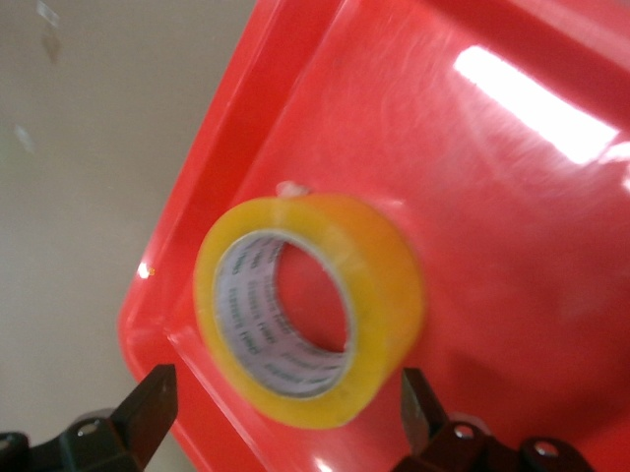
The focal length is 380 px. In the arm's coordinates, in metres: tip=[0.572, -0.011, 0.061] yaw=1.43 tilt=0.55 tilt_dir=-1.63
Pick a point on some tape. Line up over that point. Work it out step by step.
Tape: pixel (305, 385)
Going straight down, the gripper lands at: (352, 328)
Gap right in the image ~ -0.006 m
Gap up in the image ~ -0.017 m
Image right, in the arm's axes = (cos(yaw), sin(yaw)) = (cos(1.43), sin(1.43)) = (0.140, 0.990)
Image up, in the arm's axes = (-sin(yaw), cos(yaw)) = (-0.990, 0.140)
Move = gap right * image right + gap up * image up = -0.006 * (0.140, 0.990) + (-0.017) * (-0.990, 0.140) = (0.016, -0.008) m
New position = tip + move = (0.572, -0.011) + (0.016, -0.008) = (0.588, -0.019) m
Distance to move = sqrt(0.016**2 + (-0.008)**2) = 0.018 m
Lined up to begin with (within 0.02 m)? 0.018 < 0.02, so yes
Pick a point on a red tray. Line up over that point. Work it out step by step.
Red tray: pixel (408, 105)
Going straight down, the gripper lands at: (352, 328)
Gap right in the image ~ 0.029 m
Gap up in the image ~ 0.117 m
Image right, in the arm's axes = (cos(yaw), sin(yaw)) = (cos(1.43), sin(1.43)) = (0.140, 0.990)
Image up, in the arm's axes = (-sin(yaw), cos(yaw)) = (-0.990, 0.140)
Move = gap right * image right + gap up * image up = 0.029 * (0.140, 0.990) + 0.117 * (-0.990, 0.140) = (-0.112, 0.045) m
New position = tip + move = (0.572, -0.011) + (-0.112, 0.045) = (0.460, 0.034) m
Distance to move = sqrt((-0.112)**2 + 0.045**2) = 0.121 m
Lined up to begin with (within 0.02 m)? 0.121 >= 0.02, so no
